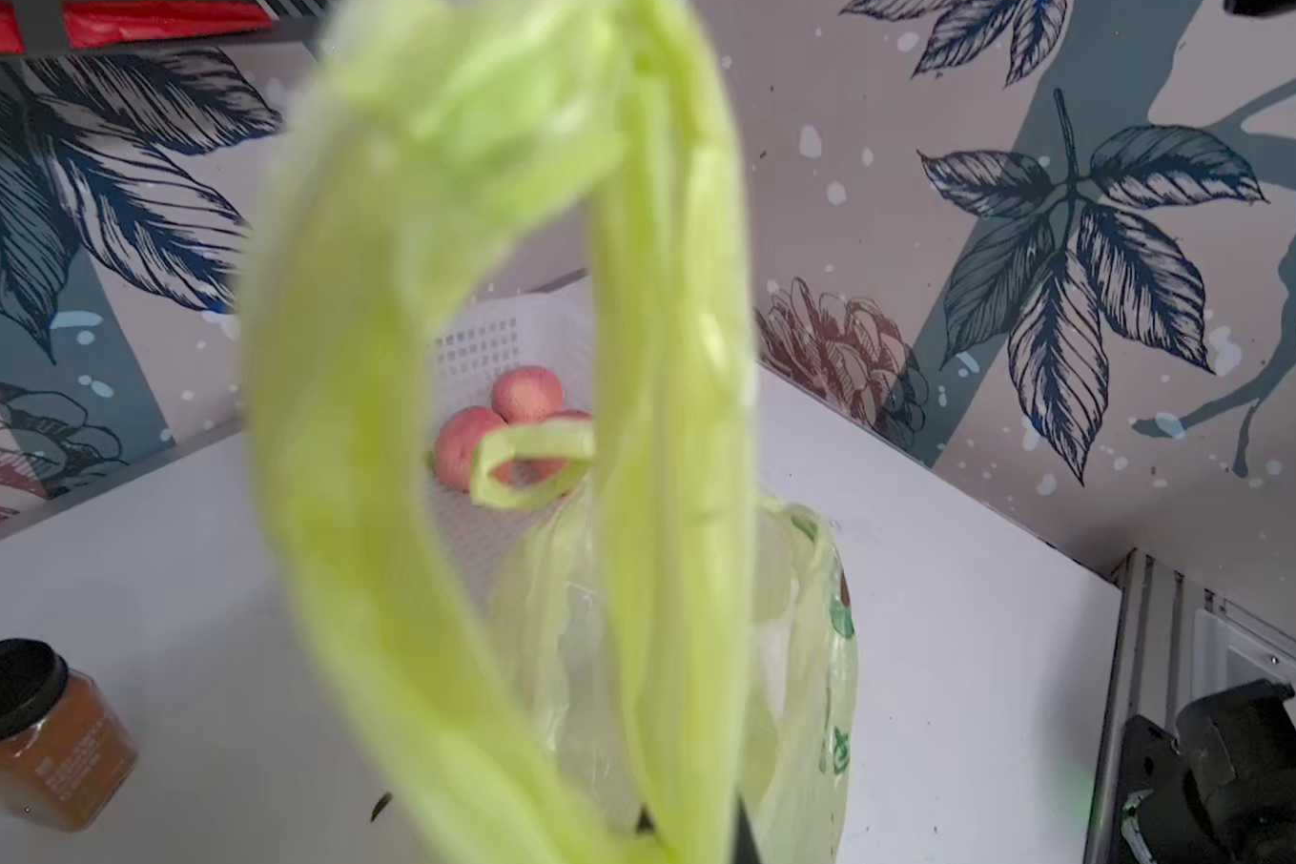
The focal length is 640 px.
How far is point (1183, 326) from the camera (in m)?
0.60
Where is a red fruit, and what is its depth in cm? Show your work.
Location: (527, 394)
Endpoints: (491, 396), (562, 393)
Size in pixels = √((562 - 491)² + (396 - 393)²) = 71 px
True size ≈ 6.3 cm
Depth = focal length · true size / size in pixels = 640 · 6.3 / 71 = 56.8 cm
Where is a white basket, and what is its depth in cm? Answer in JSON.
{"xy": [522, 330], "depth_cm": 61.0}
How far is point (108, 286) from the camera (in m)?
0.48
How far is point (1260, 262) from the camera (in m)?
0.55
